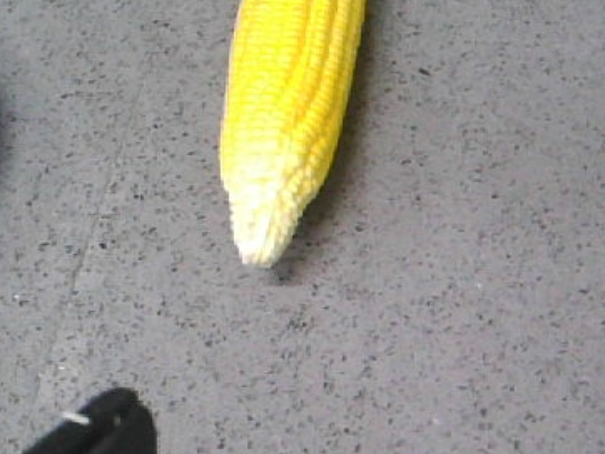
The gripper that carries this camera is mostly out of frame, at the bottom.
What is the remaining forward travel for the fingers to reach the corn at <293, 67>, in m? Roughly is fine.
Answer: Around 0.21 meters to go.
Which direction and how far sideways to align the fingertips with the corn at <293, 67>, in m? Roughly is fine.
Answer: Roughly 0.05 meters left for the corn at <293, 67>.
